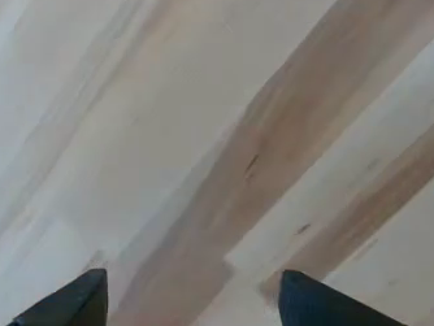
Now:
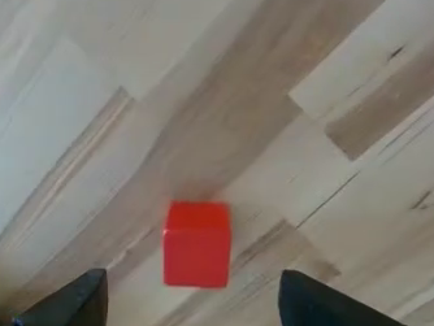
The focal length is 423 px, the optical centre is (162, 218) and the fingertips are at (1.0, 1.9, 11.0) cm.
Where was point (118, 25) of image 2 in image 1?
[96, 207]
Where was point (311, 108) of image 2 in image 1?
[244, 269]
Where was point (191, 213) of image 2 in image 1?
out of view
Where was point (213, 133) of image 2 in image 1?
[169, 287]
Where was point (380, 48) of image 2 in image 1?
[291, 224]
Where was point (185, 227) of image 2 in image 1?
out of view
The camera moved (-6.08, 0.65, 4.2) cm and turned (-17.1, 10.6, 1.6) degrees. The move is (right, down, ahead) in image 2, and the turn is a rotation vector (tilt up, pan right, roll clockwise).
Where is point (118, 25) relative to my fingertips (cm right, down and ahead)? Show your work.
Same point in image 1: (96, 207)
Lens distortion: small
Corrected for the turn = (96, 207) rotated by (17.1, -10.6, -1.6) degrees = (3, 75)
Shift in x = 3 - 118 = -115 px
Pixels from centre = 3 - 162 = -159 px
Depth = (focal length * move right - pixels from centre * move ahead) / shift = (423 * (-6.08) - (-159) * 4.2) / (-115) = (-2571.84 - (-667.8)) / (-115) = -1904.04 / (-115) = 16.6 cm
Right of the camera = (x - centre x) * depth / focal length = (118 - 162) * 16.6 / 423 = -1.7 cm
Down from the camera = (y - centre y) * depth / focal length = (25 - 218) * 16.6 / 423 = -7.6 cm
Offset = (right, down, depth) - fingertips = (-1.7, -7.6, 16.6) - (1.0, 1.9, 11.0) = (-2.7, -9.5, 5.6) cm
Between the fingers? no
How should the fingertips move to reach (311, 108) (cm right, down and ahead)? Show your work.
Same point in image 1: (244, 269)
Lens distortion: small
Corrected for the turn = (244, 269) rotated by (17.1, -10.6, -1.6) degrees = (164, 140)
Shift in x = 164 - 311 = -147 px
Pixels from centre = 164 - 162 = 2 px
Depth = (focal length * move right - pixels from centre * move ahead) / shift = (423 * (-6.08) - 2 * 4.2) / (-147) = (-2571.84 - 8.4) / (-147) = -2580.24 / (-147) = 17.6 cm
Right of the camera = (x - centre x) * depth / focal length = (311 - 162) * 17.6 / 423 = 6.2 cm
Down from the camera = (y - centre y) * depth / focal length = (108 - 218) * 17.6 / 423 = -4.6 cm
Offset = (right, down, depth) - fingertips = (6.2, -4.6, 17.6) - (1.0, 1.9, 11.0) = (5.2, -6.5, 6.6) cm
Between the fingers? no
